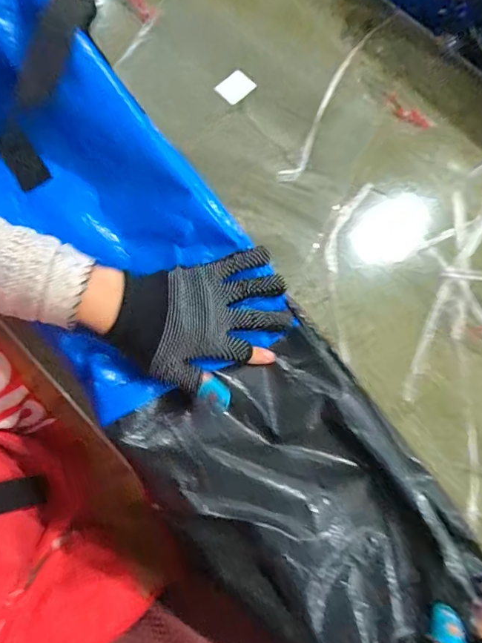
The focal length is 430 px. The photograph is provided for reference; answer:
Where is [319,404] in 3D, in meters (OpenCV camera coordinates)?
(0.063, 0.074, 0.407)

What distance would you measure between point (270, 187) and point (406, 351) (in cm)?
21.7

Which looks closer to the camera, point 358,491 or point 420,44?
point 358,491

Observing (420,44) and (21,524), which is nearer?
(21,524)

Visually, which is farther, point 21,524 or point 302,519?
point 21,524

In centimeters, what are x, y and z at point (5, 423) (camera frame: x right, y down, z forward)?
(-25.7, 11.0, 42.5)

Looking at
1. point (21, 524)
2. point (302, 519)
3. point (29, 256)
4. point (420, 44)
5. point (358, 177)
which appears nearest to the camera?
point (29, 256)

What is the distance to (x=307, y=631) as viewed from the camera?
33.6cm

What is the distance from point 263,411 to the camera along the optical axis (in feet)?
1.31

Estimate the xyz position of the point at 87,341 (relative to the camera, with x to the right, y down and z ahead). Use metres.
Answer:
(-0.140, 0.018, 0.364)

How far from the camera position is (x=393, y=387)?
455 millimetres

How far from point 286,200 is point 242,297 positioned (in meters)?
0.14

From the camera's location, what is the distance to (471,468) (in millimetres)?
453

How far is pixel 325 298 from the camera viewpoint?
1.519 ft

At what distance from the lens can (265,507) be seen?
354mm

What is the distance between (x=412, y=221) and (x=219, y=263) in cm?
22.6

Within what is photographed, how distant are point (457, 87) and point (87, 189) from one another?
0.45 m

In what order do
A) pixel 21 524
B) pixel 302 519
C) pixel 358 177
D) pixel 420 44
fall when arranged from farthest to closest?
pixel 420 44
pixel 358 177
pixel 21 524
pixel 302 519

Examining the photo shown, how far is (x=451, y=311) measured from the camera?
1.581ft

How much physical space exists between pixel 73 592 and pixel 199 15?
641 mm

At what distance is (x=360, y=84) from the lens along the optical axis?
1.739 feet

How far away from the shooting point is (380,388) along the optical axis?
451mm

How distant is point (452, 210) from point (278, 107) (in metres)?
0.22
